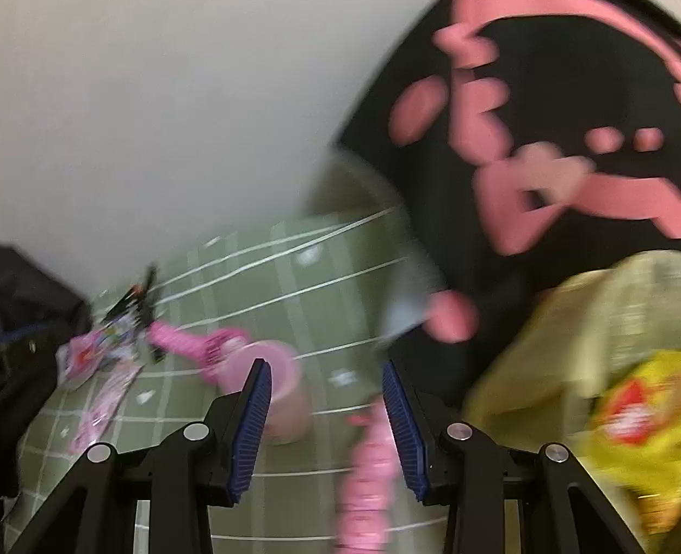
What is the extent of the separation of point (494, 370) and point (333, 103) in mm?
233

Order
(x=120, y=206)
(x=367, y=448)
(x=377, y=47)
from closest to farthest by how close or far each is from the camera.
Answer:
(x=367, y=448), (x=377, y=47), (x=120, y=206)

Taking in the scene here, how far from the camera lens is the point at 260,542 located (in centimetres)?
16.5

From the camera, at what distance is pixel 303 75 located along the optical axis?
0.24m

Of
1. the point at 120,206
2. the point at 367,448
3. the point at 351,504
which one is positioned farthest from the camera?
the point at 120,206

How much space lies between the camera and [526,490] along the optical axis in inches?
2.41

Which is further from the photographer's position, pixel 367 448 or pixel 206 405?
pixel 206 405

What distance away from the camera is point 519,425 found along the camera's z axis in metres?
0.14

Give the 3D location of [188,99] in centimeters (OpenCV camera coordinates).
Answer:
(-12.7, -15.1, 23.5)

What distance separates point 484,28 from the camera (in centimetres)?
17.5

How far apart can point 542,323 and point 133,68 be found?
0.36 m

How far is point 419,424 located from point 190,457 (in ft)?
0.19

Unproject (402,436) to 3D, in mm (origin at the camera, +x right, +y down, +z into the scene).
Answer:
(18, 44, 86)

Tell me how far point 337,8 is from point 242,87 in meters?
0.10

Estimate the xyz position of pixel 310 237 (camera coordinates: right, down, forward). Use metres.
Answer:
(-0.025, -0.033, 0.285)

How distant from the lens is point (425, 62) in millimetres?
169

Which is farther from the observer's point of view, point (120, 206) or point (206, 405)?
point (120, 206)

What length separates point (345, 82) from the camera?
244 millimetres

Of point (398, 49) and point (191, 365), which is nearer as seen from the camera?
point (398, 49)

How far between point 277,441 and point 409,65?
269mm

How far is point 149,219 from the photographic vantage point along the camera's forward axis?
30.3 cm

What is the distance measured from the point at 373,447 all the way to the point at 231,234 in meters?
0.24

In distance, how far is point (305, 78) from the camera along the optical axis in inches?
9.40
